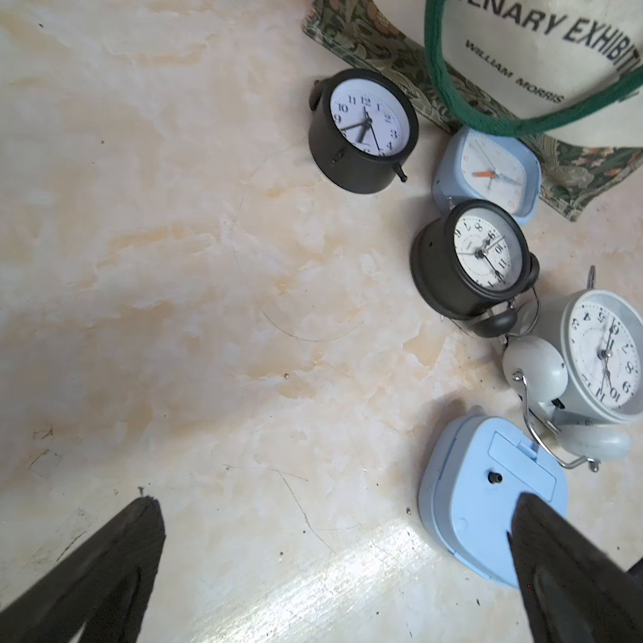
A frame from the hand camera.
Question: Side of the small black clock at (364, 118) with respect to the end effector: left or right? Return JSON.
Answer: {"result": "right"}

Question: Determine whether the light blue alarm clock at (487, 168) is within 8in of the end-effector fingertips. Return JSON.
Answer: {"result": false}

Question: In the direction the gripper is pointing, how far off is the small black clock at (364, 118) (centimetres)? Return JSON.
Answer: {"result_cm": 27.2}

